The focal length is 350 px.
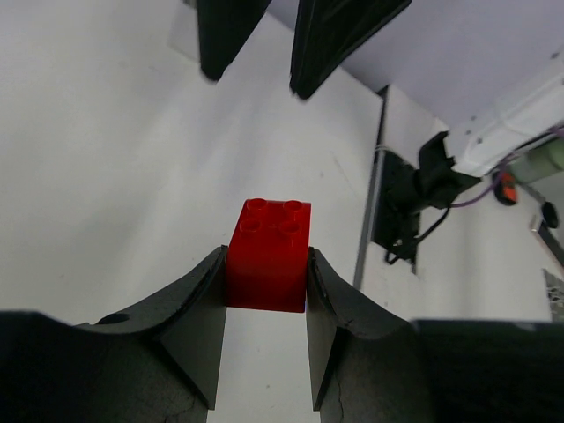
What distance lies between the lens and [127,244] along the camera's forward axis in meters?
0.351

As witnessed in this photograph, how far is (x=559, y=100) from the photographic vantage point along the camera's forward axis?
0.351 m

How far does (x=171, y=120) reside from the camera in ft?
1.418

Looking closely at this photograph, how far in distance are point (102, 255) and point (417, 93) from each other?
0.675 m

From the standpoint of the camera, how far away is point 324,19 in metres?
0.153

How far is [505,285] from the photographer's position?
0.686 m

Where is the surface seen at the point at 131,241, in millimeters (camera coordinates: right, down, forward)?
(-154, 29, 354)

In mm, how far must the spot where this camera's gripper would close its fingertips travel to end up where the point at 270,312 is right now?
272

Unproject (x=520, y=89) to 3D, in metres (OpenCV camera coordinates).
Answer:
(0.264, -0.137, 0.376)

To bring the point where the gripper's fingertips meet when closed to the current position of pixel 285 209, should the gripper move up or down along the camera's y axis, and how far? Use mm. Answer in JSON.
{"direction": "up", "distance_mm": 20}

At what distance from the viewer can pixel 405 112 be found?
0.712 m

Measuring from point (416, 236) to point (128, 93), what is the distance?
0.488 metres

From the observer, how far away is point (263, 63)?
560mm

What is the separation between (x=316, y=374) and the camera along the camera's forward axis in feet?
0.308

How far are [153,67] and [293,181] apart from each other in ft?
0.784

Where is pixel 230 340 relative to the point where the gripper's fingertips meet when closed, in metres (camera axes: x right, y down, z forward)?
(-0.048, 0.118, 0.218)

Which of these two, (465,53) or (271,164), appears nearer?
(271,164)

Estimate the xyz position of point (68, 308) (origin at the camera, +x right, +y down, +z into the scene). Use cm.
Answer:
(-19.0, 8.5, 30.5)

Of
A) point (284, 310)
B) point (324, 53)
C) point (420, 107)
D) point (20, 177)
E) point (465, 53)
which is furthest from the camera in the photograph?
point (420, 107)

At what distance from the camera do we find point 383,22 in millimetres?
175

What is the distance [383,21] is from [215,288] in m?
0.156

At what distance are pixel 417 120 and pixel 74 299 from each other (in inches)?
27.11

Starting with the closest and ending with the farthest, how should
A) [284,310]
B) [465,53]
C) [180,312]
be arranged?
1. [180,312]
2. [284,310]
3. [465,53]

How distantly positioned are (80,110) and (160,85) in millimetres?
106

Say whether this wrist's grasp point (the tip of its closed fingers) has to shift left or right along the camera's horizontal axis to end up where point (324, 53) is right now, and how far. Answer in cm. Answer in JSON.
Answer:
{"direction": "right", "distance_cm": 2.7}

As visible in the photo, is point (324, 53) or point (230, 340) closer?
point (324, 53)

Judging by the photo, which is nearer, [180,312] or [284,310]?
[180,312]
